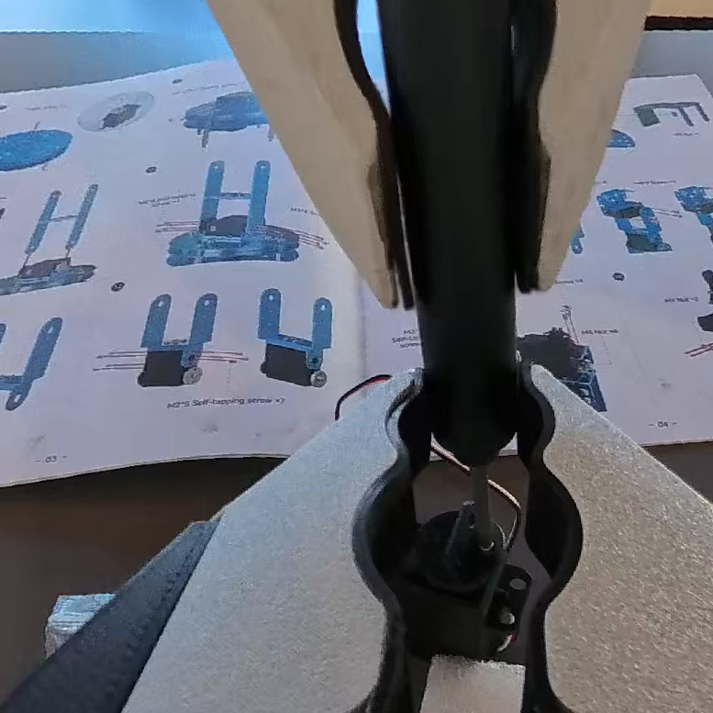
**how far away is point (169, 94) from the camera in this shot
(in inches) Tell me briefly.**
The picture puts point (169, 94) at a depth of 17.2 inches.

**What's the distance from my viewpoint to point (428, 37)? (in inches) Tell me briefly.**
Point (428, 37) has a depth from the camera of 3.6 inches.

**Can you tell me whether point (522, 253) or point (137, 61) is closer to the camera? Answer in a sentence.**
Between point (137, 61) and point (522, 253), the nearer to the camera turns out to be point (522, 253).

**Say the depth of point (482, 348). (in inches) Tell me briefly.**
The distance between the lens and point (482, 348) is 4.6 inches.

